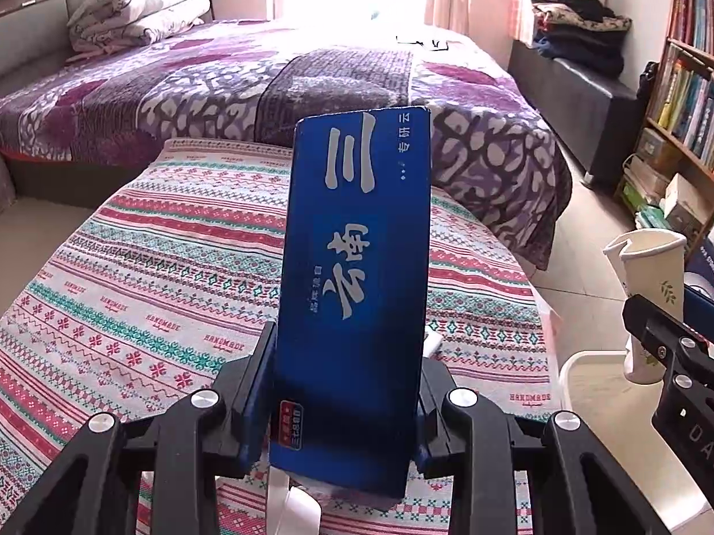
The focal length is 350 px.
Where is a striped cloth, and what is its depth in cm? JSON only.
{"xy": [163, 289], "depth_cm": 34.8}
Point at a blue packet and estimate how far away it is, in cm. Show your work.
Location: (358, 209)
Endpoints: (280, 294), (425, 304)
Apparent size = sqrt((425 - 280)^2 + (304 - 294)^2) = 145 px
True size ≈ 3.9 cm
Distance from the camera = focal length * true size / apparent size = 350 * 3.9 / 145 = 9.4 cm
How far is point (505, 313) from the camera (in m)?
0.33
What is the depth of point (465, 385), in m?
0.28
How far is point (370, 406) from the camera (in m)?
0.08
